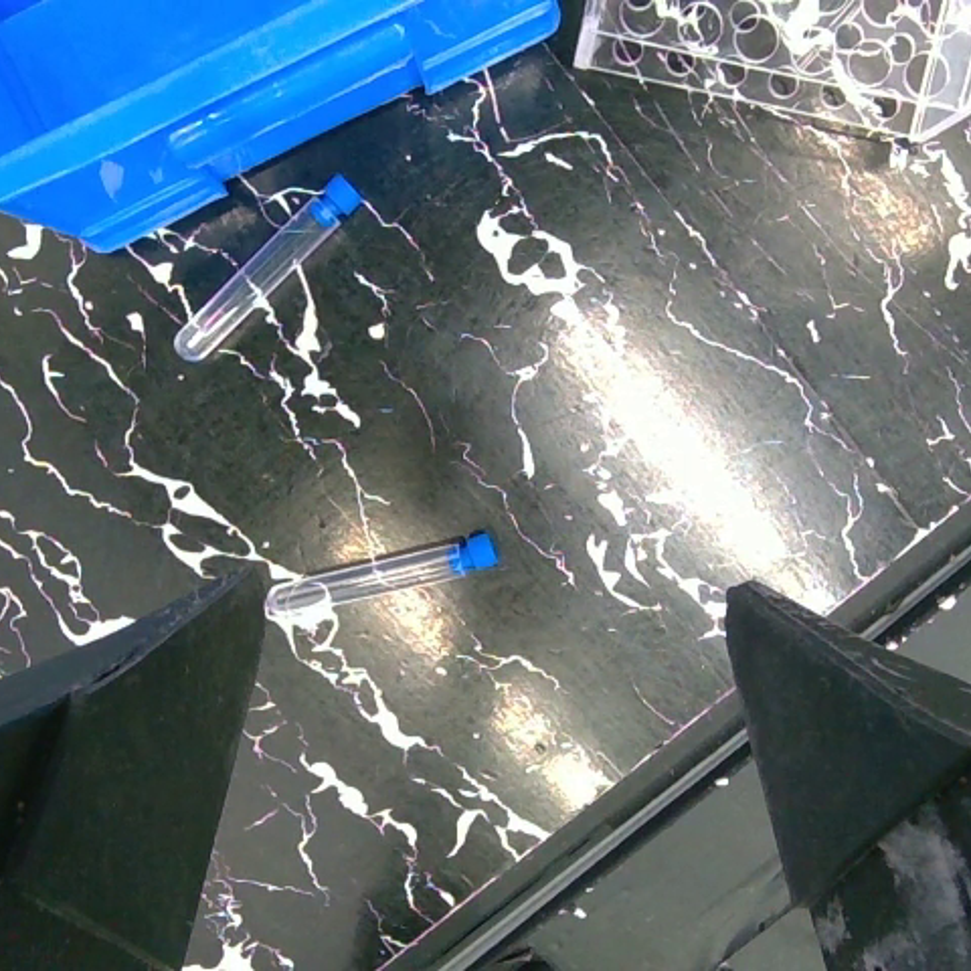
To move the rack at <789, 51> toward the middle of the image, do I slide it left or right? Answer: left
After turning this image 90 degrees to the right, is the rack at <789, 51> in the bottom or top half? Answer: bottom
